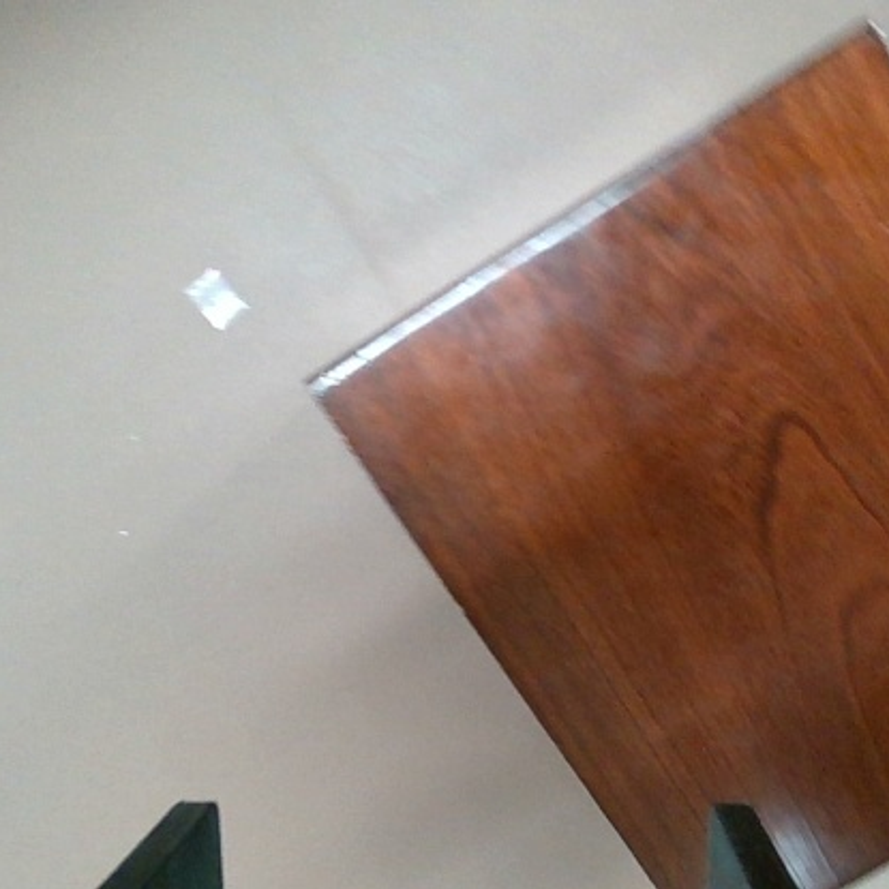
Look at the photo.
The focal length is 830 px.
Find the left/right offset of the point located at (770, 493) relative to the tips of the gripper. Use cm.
right 11.6cm
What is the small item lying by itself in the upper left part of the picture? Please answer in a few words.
A small, bright white scrap
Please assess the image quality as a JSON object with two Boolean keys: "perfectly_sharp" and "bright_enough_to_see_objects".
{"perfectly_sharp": false, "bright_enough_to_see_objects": true}
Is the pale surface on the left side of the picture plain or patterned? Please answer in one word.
Plain
